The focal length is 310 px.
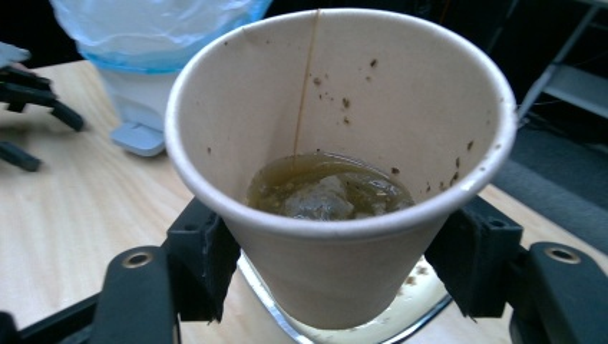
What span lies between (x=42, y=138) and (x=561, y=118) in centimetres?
231.0

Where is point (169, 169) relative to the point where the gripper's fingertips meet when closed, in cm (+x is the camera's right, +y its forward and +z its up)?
(-17.4, 27.3, 0.9)

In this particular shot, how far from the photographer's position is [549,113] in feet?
5.93

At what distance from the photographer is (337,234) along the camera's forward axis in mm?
45

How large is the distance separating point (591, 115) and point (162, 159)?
220.4cm

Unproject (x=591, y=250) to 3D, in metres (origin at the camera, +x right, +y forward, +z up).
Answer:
(0.334, 0.360, -0.091)

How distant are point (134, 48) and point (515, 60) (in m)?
2.09

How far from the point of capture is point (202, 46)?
0.30 m

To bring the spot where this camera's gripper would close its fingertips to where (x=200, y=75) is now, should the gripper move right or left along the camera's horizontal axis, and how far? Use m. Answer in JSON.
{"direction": "left", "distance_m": 0.033}

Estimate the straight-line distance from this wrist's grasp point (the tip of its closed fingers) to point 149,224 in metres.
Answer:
0.28

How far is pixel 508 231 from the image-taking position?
0.220ft

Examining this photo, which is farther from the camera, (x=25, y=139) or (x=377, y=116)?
(x=25, y=139)

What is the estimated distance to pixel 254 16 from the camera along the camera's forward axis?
0.30 meters

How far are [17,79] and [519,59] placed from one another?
2.16m

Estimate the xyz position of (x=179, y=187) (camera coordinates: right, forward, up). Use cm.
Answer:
(-14.5, 36.7, -1.8)

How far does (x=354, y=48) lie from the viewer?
89mm

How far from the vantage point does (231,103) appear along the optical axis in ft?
0.28

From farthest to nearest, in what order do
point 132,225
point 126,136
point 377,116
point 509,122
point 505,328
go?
point 126,136 > point 132,225 > point 505,328 > point 377,116 > point 509,122

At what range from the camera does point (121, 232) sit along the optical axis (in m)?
0.32

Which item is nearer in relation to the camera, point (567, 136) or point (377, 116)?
point (377, 116)

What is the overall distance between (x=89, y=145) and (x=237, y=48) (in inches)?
16.34

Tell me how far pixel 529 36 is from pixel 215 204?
2.15 m

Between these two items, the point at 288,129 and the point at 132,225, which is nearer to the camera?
the point at 288,129

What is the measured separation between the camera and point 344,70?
0.09m

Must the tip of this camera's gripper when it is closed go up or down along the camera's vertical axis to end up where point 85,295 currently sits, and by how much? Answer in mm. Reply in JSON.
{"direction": "down", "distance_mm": 102}

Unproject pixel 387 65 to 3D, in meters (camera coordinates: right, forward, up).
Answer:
(0.024, 0.088, 0.030)

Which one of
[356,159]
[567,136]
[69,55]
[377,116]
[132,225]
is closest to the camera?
[377,116]
